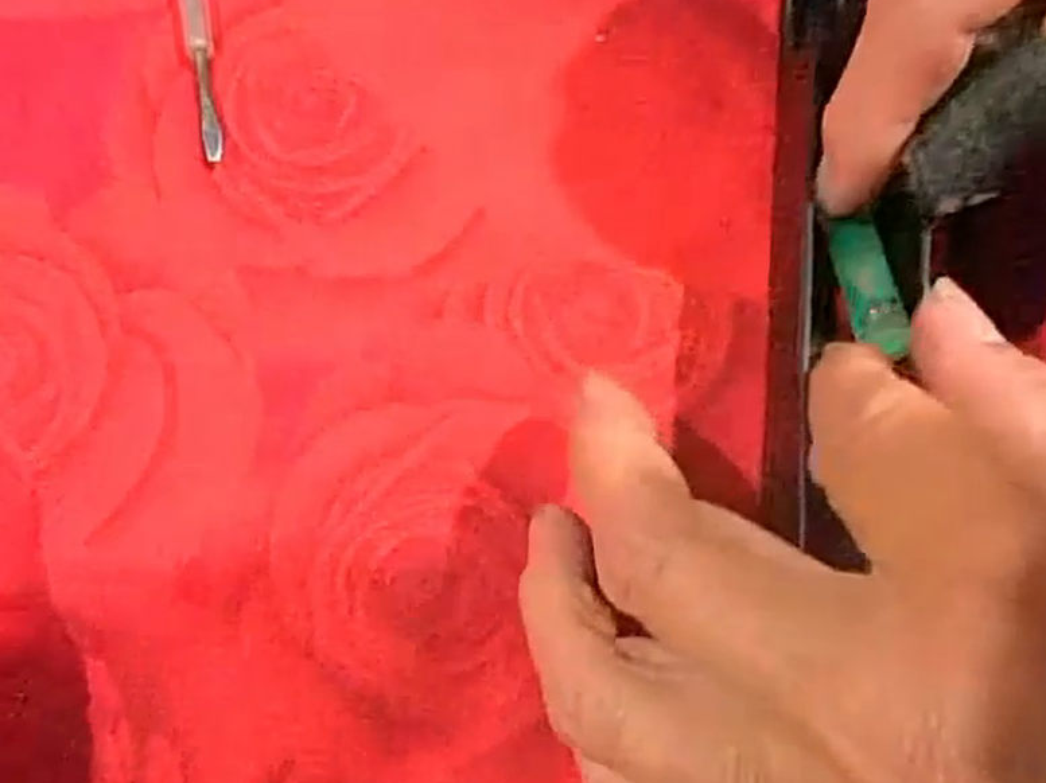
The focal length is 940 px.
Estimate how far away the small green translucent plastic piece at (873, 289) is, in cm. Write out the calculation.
Endpoints: (840, 217), (894, 363)
Physical size ~ 3.1 cm
Size in the image = sqrt((894 - 840)**2 + (363 - 217)**2) = 156 px
Depth = focal length * physical size / size in the image = 940 * 3.1 / 156 = 18.7 cm
